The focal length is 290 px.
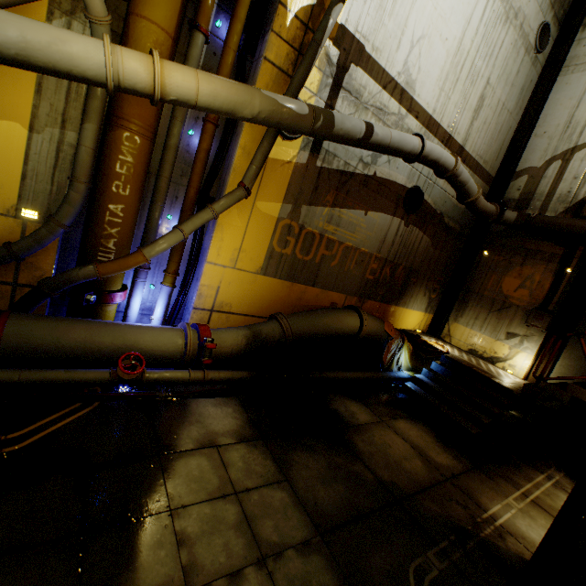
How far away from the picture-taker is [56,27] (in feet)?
10.8

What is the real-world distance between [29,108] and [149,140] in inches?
60.2

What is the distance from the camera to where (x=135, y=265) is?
16.2ft

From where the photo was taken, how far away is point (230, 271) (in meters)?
6.55

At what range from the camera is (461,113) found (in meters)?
8.72

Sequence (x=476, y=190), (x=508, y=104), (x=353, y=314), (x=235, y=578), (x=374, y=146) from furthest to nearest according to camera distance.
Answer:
1. (x=508, y=104)
2. (x=476, y=190)
3. (x=353, y=314)
4. (x=374, y=146)
5. (x=235, y=578)

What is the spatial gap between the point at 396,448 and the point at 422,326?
7.03 metres

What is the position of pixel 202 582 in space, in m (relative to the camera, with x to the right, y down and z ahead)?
(-0.78, 2.52, 2.54)

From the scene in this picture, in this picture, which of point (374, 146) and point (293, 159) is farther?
point (293, 159)

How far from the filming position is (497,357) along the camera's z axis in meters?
9.90

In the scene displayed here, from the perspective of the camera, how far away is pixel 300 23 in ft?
18.5

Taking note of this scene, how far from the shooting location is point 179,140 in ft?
17.3

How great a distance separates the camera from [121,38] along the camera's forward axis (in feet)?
14.6

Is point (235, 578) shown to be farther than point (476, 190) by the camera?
No

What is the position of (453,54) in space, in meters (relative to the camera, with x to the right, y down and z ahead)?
(4.29, -6.37, 7.83)

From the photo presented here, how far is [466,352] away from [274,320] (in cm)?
790

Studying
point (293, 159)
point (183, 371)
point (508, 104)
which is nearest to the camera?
point (183, 371)

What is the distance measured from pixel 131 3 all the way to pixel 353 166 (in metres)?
5.06

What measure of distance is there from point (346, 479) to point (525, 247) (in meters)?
9.84

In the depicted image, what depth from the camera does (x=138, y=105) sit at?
179 inches

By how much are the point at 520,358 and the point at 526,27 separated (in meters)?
10.2

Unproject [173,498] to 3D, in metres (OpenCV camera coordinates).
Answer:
(-1.29, 2.22, 3.17)

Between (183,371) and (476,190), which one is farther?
(476,190)
